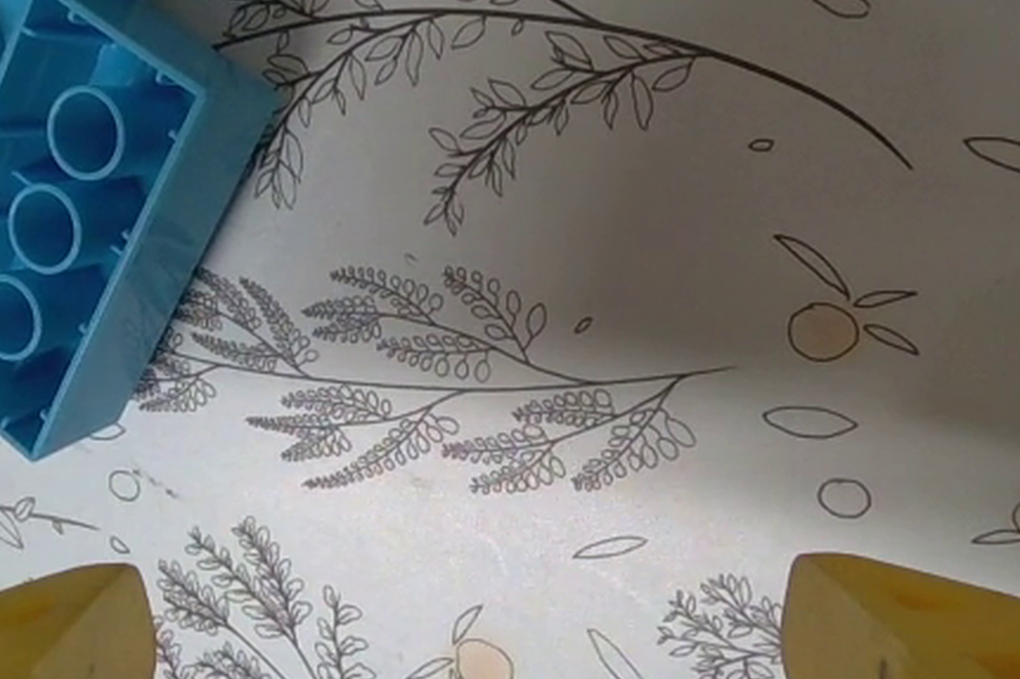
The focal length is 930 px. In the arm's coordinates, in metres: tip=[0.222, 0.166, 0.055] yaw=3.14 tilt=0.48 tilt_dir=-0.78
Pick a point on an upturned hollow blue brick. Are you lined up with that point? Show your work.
Upturned hollow blue brick: at (69, 251)
Spot straight below the gripper: (569, 462)
Offset right in the image ≈ -0.070 m
Offset up in the image ≈ 0.032 m
Image right, in the arm's axes = (cos(yaw), sin(yaw)) = (cos(3.14), sin(3.14)) = (-1.000, 0.002)
Image up, in the arm's axes = (-sin(yaw), cos(yaw)) = (-0.002, -1.000)
Move = offset right × image right + offset up × image up = -0.070 × (-1.000, 0.002) + 0.032 × (-0.002, -1.000) = (0.070, -0.032) m
New position = tip + move = (0.222, 0.166) + (0.070, -0.032) = (0.292, 0.134) m
Length of the move = √(0.070² + (-0.032)²) = 0.077 m
Lined up (within 0.02 m)? 0.077 ≥ 0.02, so no
